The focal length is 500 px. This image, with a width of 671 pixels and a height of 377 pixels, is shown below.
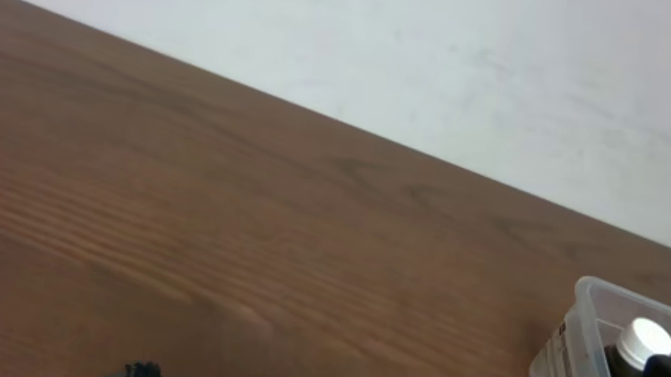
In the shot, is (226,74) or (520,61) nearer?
(520,61)

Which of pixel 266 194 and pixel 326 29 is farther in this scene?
pixel 326 29

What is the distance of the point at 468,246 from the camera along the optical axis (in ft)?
1.695

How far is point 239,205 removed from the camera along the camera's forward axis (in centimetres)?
46.8

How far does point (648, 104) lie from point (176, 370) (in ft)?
1.814

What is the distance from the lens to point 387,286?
0.434m

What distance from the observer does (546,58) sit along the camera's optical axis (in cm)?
54.3

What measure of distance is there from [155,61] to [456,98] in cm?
37.0

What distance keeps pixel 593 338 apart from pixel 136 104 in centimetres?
48.8

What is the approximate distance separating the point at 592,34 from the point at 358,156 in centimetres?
29.4

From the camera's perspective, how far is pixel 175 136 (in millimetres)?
526

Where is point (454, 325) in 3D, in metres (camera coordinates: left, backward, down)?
(-0.103, -0.418, 0.119)

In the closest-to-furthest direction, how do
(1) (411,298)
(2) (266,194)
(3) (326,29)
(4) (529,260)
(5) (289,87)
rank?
(1) (411,298) → (2) (266,194) → (4) (529,260) → (3) (326,29) → (5) (289,87)

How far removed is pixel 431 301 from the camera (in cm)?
43.4

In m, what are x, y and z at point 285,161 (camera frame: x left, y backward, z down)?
(0.052, -0.546, -0.029)

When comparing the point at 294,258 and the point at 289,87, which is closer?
the point at 294,258

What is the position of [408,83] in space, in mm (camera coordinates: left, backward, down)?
(-90, -599, -127)

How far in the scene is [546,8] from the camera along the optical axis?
51.6 centimetres

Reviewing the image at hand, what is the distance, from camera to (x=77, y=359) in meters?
0.311

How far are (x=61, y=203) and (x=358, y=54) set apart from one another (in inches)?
13.73

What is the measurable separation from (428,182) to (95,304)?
381mm

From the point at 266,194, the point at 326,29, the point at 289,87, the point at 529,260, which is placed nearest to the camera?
the point at 266,194

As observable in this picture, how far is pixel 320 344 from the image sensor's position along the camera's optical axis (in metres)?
0.367
